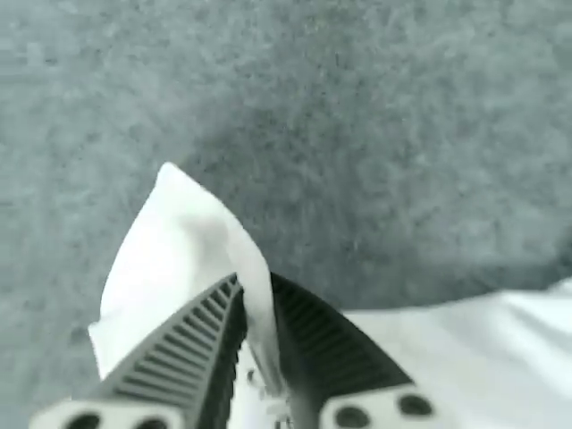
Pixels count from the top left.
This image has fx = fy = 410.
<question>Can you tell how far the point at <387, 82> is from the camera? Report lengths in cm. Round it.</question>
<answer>17 cm.</answer>
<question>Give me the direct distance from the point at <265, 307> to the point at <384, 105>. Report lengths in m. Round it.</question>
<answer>0.10 m.</answer>
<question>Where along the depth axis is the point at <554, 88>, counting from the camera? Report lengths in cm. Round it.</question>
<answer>17 cm.</answer>
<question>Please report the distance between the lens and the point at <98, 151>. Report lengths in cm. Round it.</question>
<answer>18 cm.</answer>
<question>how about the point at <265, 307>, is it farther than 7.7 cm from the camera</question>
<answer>Yes.</answer>
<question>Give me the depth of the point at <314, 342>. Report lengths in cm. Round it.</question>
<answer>10 cm.</answer>
